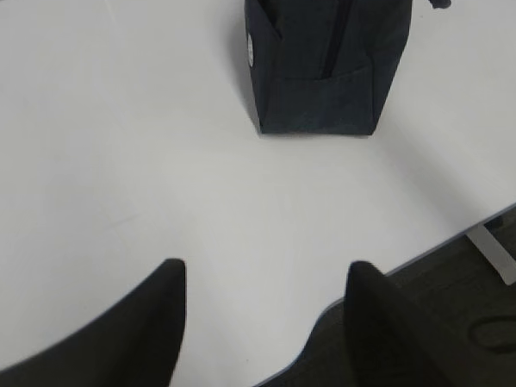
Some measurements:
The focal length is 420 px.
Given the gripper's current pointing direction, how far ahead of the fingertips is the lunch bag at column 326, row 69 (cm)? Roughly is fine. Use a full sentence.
To be level with the lunch bag at column 326, row 69, the gripper must still advance 30 cm.
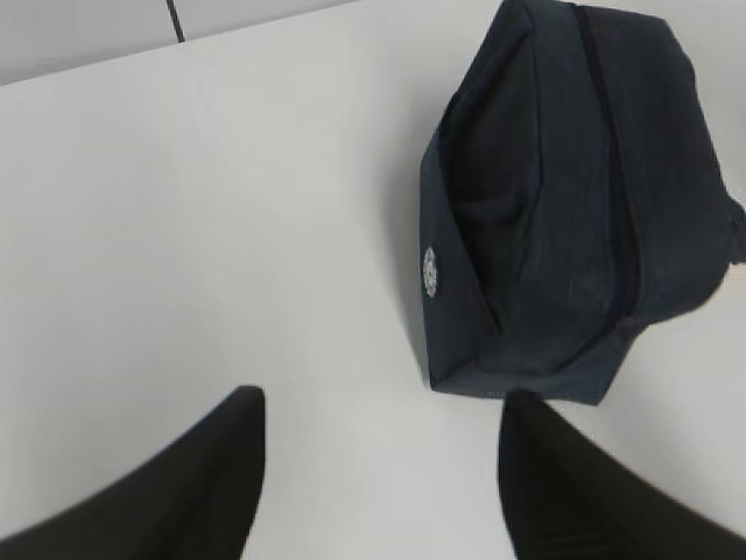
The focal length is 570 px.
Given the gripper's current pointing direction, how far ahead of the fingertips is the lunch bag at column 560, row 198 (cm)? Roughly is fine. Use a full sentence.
To be level with the lunch bag at column 560, row 198, the gripper must still advance 17 cm.
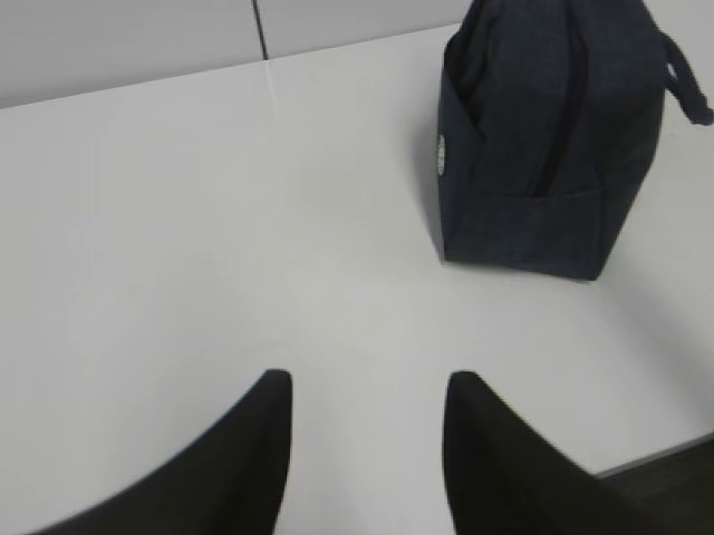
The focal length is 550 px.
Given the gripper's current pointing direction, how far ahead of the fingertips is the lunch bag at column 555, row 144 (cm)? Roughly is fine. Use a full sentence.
To be level with the lunch bag at column 555, row 144, the gripper must still advance 27 cm.
